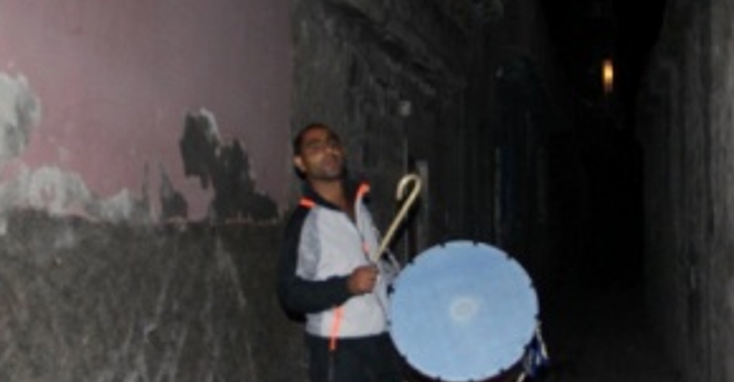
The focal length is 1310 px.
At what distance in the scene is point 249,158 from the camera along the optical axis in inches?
274

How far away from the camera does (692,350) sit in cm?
921

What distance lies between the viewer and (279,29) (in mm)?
7552

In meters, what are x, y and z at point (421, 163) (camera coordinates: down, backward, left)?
(-0.26, -12.17, -0.51)

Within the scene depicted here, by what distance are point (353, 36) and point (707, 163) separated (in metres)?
2.73

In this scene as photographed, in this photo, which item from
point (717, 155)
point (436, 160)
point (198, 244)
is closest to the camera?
point (198, 244)

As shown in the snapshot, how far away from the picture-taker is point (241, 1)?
6.89 meters

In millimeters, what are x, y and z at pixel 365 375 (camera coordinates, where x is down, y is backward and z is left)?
(735, -5252, 3)

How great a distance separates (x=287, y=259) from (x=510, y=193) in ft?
49.9

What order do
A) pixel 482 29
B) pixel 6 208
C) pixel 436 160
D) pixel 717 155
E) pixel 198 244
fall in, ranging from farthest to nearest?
pixel 482 29
pixel 436 160
pixel 717 155
pixel 198 244
pixel 6 208

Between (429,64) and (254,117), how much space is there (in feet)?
15.7

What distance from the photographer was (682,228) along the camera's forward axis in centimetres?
1029

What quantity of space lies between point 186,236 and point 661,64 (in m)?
6.79

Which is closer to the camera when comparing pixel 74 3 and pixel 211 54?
pixel 74 3

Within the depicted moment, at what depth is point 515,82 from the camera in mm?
20711

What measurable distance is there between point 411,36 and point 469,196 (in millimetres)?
5199

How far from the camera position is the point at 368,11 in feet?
28.9

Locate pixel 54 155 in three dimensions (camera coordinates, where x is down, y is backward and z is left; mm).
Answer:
(-129, -4807, 1118)

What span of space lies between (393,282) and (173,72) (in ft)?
4.58

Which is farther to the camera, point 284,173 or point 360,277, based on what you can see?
point 284,173

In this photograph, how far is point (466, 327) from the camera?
5.58m

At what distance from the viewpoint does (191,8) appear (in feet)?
20.4

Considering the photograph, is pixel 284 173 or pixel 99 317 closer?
pixel 99 317
